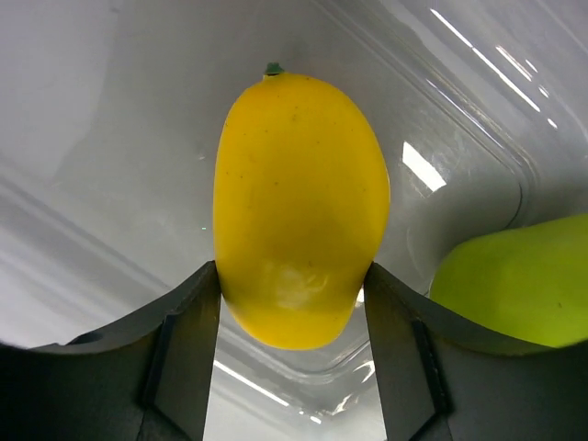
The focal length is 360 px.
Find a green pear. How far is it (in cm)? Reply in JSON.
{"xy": [517, 282], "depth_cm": 13.0}
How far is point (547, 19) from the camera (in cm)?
13.8
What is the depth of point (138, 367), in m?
0.068
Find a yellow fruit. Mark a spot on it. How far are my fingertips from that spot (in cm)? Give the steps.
Where the fingertips would meet: pixel (293, 271), depth ~ 14.9 cm
Yellow fruit: pixel (300, 204), depth ~ 11.1 cm
Ahead = object depth - fingertip depth = 11.1 - 14.9 = -3.8 cm
Right of the fingertips ~ 0.3 cm
Down from the fingertips ~ -2.6 cm
Distance = sqrt(ahead**2 + right**2 + down**2) = sqrt((-3.8)**2 + 0.3**2 + (-2.6)**2) = 4.6 cm
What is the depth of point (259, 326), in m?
0.134
